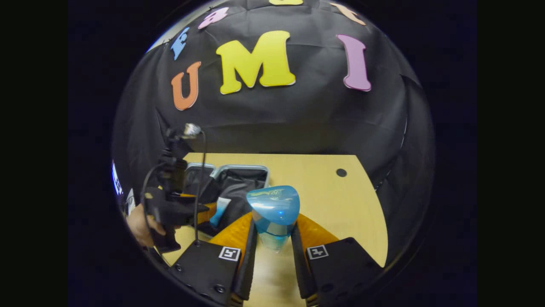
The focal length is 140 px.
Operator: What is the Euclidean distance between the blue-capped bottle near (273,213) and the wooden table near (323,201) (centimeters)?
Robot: 42.8
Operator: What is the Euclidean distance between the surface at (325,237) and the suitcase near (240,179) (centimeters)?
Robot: 50.6
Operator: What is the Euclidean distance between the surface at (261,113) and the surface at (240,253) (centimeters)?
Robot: 63.6
